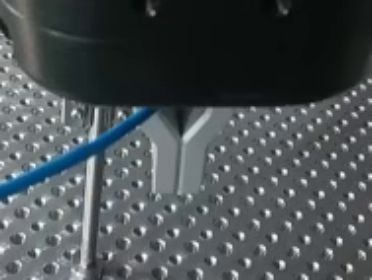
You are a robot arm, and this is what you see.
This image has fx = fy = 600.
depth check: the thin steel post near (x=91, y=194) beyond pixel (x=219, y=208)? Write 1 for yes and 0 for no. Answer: 0
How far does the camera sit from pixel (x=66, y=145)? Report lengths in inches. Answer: It's 15.7 in away.
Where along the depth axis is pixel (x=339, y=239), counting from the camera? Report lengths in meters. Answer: The camera is 0.373 m from pixel (x=339, y=239).
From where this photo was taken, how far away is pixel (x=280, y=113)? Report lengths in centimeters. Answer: I'd estimate 46.7 cm.
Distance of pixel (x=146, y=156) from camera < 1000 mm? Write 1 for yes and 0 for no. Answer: 1
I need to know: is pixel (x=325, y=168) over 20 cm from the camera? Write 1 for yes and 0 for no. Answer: 1
